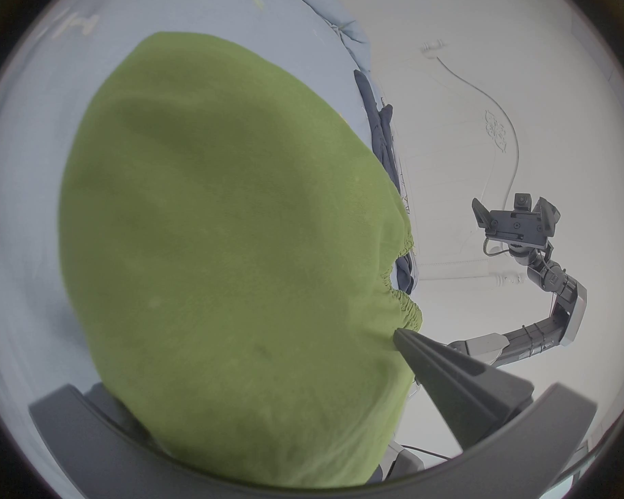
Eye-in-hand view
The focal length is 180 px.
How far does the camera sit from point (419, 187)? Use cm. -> 74.7
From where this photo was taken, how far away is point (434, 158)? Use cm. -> 68.2
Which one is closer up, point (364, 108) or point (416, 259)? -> point (364, 108)
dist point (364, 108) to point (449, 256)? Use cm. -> 70.7
